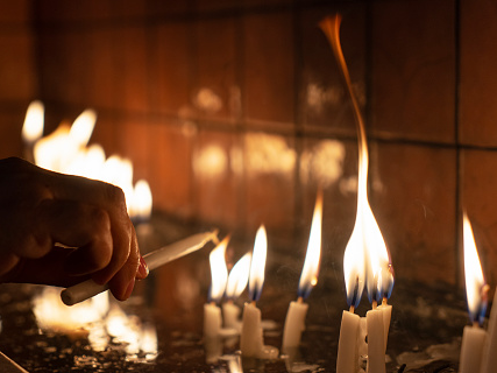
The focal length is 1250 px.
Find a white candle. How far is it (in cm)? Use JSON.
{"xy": [149, 260], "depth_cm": 70.5}
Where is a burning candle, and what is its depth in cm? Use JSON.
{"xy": [305, 282], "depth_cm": 71.3}
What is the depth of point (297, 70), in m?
0.95
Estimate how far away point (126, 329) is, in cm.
78.3
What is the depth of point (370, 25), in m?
0.85
